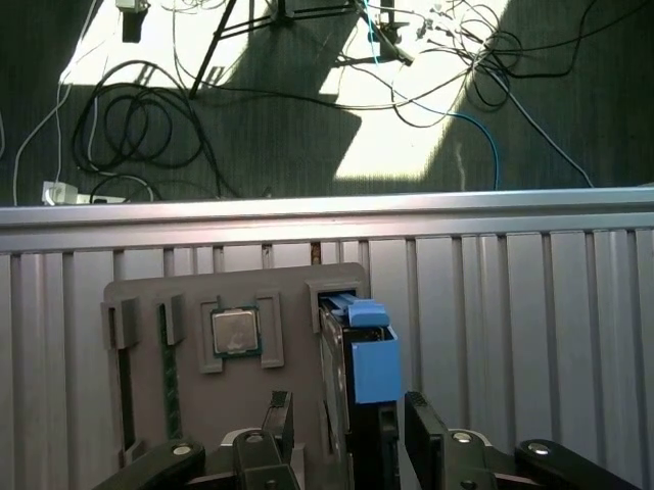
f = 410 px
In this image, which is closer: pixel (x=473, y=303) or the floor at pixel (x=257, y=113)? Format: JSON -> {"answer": "pixel (x=473, y=303)"}
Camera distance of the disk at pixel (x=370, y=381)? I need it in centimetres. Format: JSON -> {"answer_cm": 17.5}
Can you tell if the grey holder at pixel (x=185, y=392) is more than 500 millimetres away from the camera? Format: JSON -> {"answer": false}
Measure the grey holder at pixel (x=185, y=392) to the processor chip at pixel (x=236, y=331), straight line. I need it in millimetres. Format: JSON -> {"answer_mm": 66}
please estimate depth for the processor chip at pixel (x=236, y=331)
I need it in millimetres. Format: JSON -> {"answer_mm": 308}
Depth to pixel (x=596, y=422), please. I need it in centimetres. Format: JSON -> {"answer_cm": 34.5}
